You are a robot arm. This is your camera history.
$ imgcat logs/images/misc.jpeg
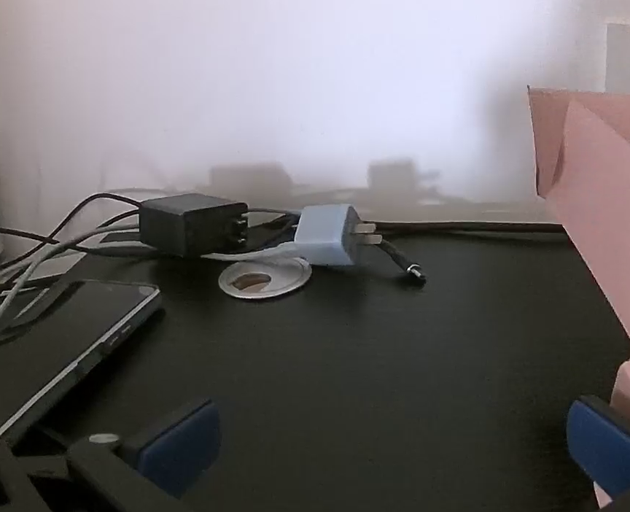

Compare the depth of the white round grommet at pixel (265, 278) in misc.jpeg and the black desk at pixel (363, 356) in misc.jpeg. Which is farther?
the white round grommet

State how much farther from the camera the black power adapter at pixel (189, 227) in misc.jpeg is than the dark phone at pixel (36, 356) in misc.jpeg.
9.9 cm

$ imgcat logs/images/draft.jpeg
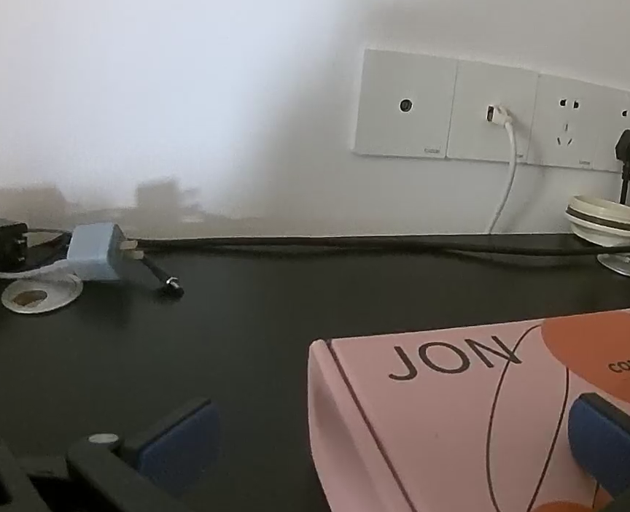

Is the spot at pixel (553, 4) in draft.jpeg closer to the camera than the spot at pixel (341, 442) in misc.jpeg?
no

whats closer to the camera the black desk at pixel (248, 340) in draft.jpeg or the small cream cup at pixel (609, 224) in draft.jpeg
the black desk

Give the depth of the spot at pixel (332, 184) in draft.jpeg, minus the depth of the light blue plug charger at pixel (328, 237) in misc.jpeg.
14.1 cm

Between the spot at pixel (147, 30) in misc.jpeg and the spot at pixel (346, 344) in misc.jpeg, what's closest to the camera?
the spot at pixel (346, 344) in misc.jpeg

